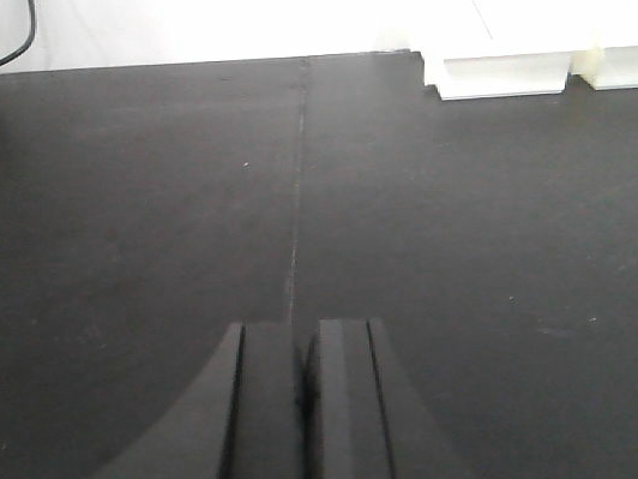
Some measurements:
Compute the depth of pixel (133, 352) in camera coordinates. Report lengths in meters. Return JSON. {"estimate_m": 0.349}
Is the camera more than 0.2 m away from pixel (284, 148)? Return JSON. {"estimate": true}
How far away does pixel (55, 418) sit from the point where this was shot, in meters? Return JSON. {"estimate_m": 0.310}
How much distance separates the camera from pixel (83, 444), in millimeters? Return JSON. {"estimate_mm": 296}
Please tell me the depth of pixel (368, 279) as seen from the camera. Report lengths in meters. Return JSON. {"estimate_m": 0.392}
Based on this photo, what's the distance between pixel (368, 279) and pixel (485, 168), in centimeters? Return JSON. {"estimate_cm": 18.2}
